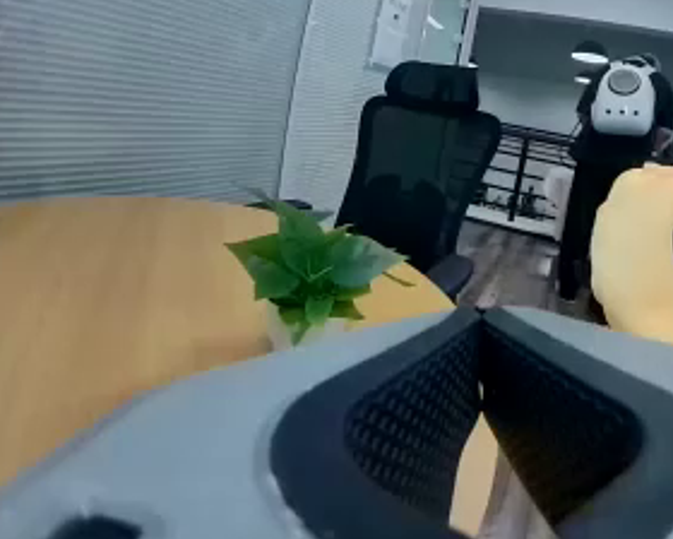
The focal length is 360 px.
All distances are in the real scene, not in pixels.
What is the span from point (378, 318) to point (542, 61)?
4027 mm

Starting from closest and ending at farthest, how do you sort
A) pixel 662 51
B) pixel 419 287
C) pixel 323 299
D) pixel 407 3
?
pixel 323 299 < pixel 419 287 < pixel 407 3 < pixel 662 51

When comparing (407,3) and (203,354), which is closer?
(203,354)

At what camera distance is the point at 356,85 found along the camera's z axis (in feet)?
5.995

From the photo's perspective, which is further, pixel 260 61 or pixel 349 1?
pixel 349 1

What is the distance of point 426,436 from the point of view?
9.6 cm

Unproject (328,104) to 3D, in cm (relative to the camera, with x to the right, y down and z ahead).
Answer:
(-7.8, -79.0, 172.0)

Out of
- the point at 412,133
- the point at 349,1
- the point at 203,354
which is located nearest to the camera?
the point at 203,354

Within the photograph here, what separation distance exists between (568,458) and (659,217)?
154mm

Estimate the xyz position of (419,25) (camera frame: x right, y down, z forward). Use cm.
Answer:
(46.8, -162.8, 205.5)

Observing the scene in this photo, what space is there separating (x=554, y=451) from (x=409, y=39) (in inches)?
98.89

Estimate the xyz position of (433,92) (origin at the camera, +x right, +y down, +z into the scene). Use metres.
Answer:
(0.301, -0.582, 1.092)

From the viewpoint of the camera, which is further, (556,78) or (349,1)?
(556,78)

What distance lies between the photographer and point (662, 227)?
145mm

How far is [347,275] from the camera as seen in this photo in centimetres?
42.2

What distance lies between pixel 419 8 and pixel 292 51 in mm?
1236

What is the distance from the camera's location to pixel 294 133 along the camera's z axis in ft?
5.342

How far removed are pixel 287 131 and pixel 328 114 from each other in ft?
0.949

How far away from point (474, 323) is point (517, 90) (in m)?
4.310

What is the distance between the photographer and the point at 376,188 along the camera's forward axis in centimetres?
124.9

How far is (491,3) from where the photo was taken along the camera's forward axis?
260.1 cm

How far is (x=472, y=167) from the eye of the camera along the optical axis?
1.029 metres

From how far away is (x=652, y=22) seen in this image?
1.784 metres
